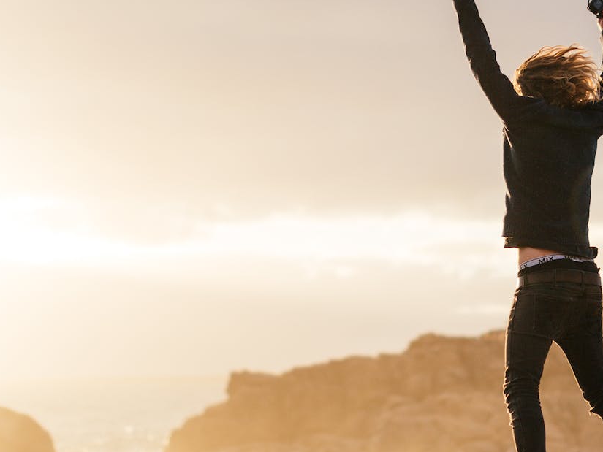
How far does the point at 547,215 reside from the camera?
5.28 meters

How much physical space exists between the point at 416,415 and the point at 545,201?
4970cm

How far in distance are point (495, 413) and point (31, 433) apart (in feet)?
84.4

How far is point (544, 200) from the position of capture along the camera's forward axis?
530 cm

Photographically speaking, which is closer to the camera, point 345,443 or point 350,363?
point 345,443

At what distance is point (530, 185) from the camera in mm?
5325

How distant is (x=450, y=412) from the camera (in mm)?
52989

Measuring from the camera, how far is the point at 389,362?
63.4 metres

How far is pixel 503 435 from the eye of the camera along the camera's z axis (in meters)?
49.5

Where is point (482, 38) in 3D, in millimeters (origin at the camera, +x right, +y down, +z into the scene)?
(921, -957, 5386)

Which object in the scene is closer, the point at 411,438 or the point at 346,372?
the point at 411,438

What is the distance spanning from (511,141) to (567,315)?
93cm

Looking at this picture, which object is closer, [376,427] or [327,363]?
[376,427]

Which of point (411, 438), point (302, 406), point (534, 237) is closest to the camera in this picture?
point (534, 237)

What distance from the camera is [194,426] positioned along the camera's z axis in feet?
231

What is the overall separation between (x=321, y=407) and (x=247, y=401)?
6.48m

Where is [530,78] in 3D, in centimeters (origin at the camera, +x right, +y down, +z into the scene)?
(121, -78, 559)

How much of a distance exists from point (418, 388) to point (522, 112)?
5533cm

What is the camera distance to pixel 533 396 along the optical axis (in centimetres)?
536

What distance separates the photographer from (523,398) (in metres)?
5.32

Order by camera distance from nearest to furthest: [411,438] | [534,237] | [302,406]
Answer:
1. [534,237]
2. [411,438]
3. [302,406]

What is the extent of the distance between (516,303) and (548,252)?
0.32m

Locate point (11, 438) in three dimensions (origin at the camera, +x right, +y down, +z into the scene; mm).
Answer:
(-9454, 6934, 34581)
